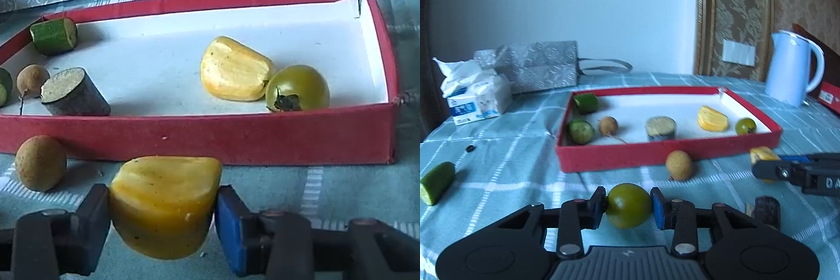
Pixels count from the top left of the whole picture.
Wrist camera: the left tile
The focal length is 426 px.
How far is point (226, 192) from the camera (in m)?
0.13
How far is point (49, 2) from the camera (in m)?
0.56
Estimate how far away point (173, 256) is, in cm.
12.5
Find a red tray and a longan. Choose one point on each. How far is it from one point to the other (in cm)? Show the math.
Red tray: at (166, 136), depth: about 21.3 cm
Longan: at (41, 163), depth: about 22.2 cm
Gap in the image plane: about 7.0 cm
Depth gap = 22.2 - 21.3 = 0.9 cm
Distance = sqrt(gap in the image plane^2 + depth gap^2) = sqrt(7.0^2 + 0.9^2) = 7.1 cm
